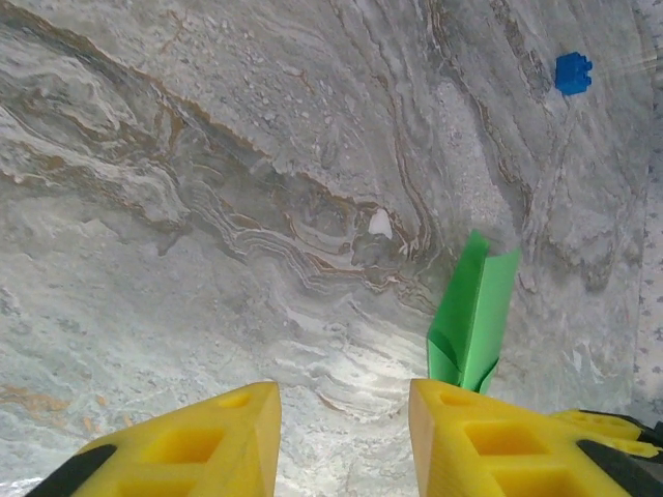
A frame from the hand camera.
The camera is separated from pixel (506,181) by 36 centimetres.
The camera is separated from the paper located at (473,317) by 31 centimetres.
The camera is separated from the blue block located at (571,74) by 41 centimetres.
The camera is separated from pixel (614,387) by 56 centimetres.
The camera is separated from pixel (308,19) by 22 centimetres.
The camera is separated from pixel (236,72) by 19 centimetres.
